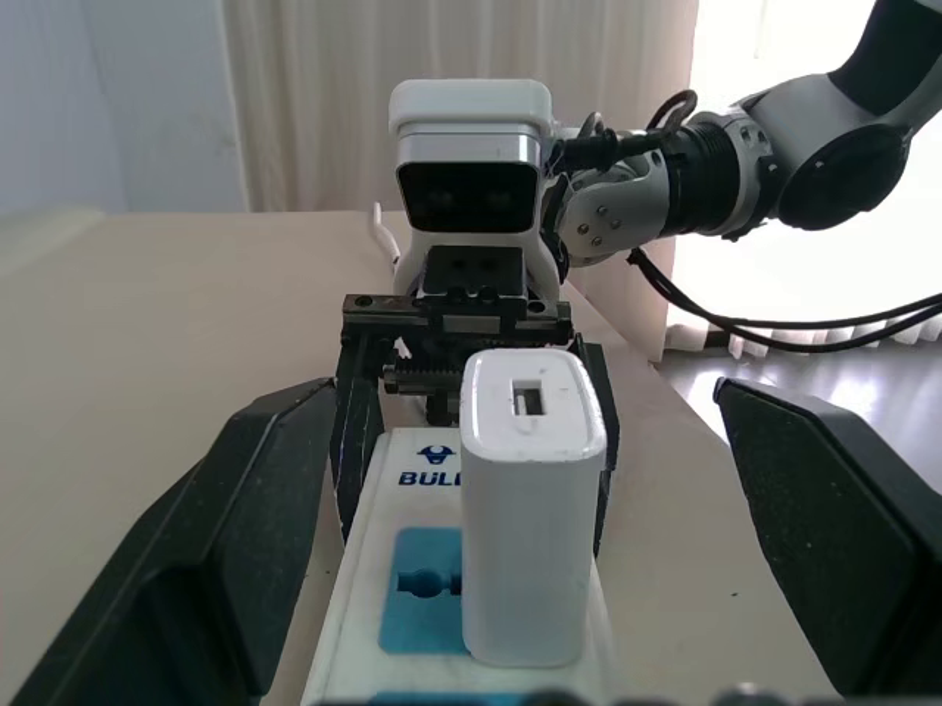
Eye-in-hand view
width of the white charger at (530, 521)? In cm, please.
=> 2 cm
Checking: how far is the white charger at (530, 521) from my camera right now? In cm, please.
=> 9 cm
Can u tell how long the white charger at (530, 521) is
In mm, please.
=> 61 mm
